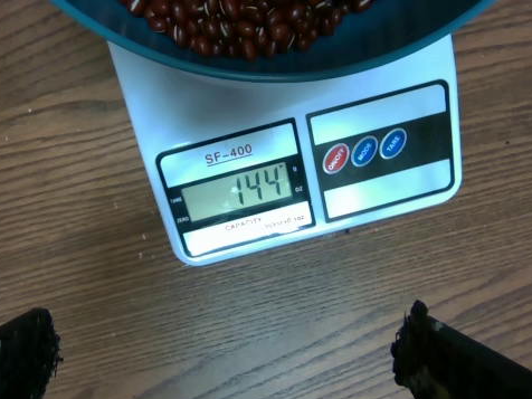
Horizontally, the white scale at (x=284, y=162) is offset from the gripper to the right.
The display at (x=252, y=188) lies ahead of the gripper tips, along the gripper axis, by 9.3 centimeters.
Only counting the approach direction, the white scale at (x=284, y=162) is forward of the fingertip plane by 9.6 centimeters.
